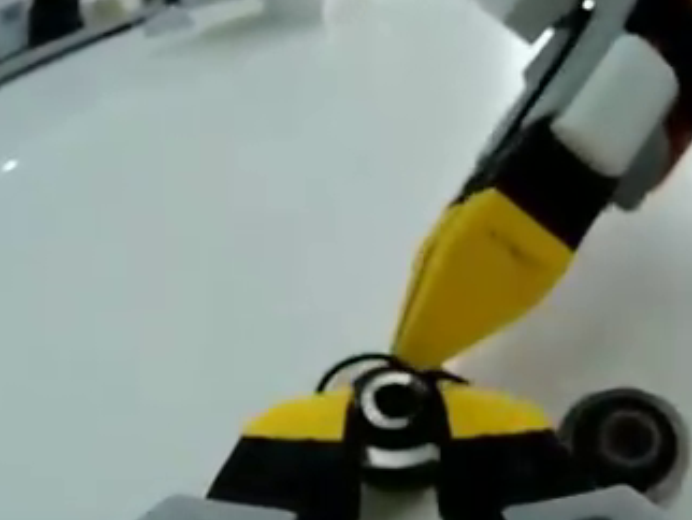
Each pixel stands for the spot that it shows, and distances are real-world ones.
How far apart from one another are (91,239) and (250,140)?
0.140m

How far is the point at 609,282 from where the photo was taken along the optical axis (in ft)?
0.572

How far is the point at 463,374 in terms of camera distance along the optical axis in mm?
154

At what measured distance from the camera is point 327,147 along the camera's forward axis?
304 millimetres

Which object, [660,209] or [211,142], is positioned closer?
[660,209]

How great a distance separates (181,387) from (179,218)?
0.401 ft

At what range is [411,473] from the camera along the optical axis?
0.118 metres

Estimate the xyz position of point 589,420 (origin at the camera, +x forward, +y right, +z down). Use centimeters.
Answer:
(11.2, 6.7, 4.9)

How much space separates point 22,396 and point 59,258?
4.02 inches

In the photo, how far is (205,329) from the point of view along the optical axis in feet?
0.610

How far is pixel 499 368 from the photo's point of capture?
0.154 metres

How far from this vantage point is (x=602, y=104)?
84 millimetres

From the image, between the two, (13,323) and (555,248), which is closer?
(555,248)

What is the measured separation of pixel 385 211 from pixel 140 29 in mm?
1088

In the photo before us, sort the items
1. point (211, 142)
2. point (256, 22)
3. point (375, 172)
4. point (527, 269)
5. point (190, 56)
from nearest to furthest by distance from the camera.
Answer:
point (527, 269) → point (375, 172) → point (211, 142) → point (190, 56) → point (256, 22)

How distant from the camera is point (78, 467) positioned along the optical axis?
13.5 cm

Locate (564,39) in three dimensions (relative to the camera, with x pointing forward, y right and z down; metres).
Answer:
(0.133, 0.076, -0.075)

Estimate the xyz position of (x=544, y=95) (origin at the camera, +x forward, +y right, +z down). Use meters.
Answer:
(0.104, 0.051, -0.041)

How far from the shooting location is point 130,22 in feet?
6.514

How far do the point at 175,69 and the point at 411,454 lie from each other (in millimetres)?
585

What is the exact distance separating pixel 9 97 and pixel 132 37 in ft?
1.165

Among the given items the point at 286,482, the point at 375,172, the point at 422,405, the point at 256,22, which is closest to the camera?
the point at 286,482

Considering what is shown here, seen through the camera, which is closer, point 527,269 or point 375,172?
point 527,269
